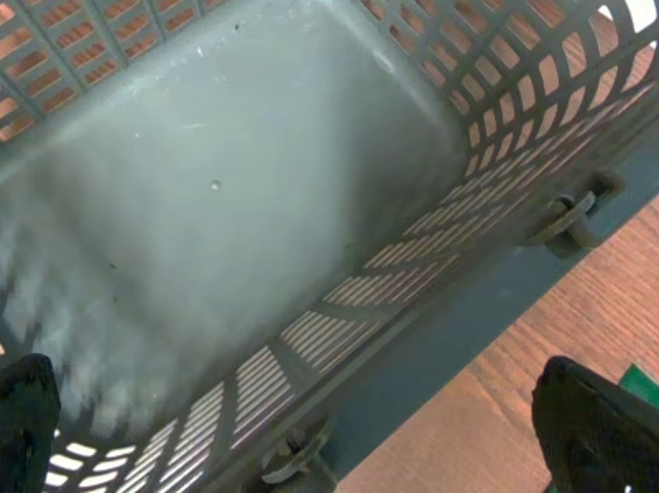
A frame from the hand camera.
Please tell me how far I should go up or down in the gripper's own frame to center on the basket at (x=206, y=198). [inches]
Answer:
down by 4.1 in
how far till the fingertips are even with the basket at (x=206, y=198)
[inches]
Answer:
11.3 in
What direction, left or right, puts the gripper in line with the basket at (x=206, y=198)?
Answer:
left
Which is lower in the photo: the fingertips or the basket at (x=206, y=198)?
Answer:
the fingertips
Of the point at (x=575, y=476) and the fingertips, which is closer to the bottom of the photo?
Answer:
the point at (x=575, y=476)
